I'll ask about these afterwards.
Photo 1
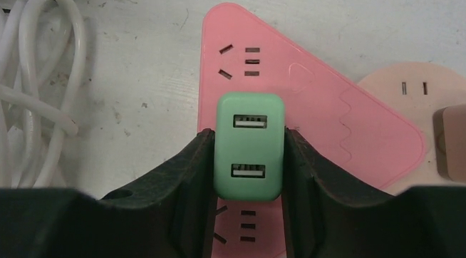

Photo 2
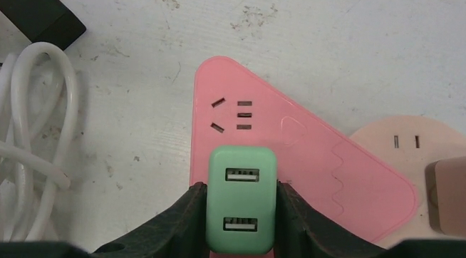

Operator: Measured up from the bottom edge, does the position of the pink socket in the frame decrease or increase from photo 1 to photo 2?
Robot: decrease
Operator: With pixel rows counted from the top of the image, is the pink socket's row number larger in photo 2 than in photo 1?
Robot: yes
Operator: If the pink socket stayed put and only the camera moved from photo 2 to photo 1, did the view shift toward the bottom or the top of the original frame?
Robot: the bottom
